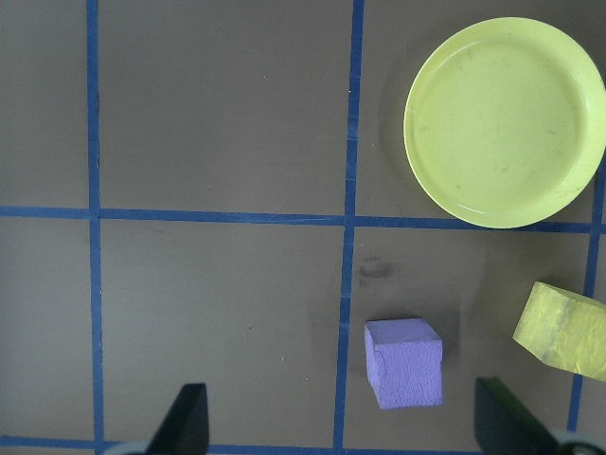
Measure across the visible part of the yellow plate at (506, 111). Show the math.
True span ≈ 18.5 cm
Opposite edges: (504, 18), (504, 227)
Span in the image = 227 - 18 = 209 px
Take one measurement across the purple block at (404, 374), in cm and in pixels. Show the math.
True span ≈ 7.9 cm
Opposite edges: (401, 319), (407, 406)
Span in the image = √((407 - 401)² + (406 - 319)²) = 87 px
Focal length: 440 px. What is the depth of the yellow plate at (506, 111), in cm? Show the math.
Depth = focal length × true span / span in the image = 440 × 18.5 / 209 = 38.9 cm
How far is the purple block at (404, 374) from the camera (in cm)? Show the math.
Depth = focal length × true span / span in the image = 440 × 7.9 / 87 = 40.0 cm
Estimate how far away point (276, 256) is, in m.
0.424
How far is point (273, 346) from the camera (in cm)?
43.6
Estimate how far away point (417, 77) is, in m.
0.388
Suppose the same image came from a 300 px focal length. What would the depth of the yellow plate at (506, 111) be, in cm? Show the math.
Depth = focal length × true span / span in the image = 300 × 18.5 / 209 = 26.6 cm
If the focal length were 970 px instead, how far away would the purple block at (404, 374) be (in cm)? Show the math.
Depth = focal length × true span / span in the image = 970 × 7.9 / 87 = 88.1 cm
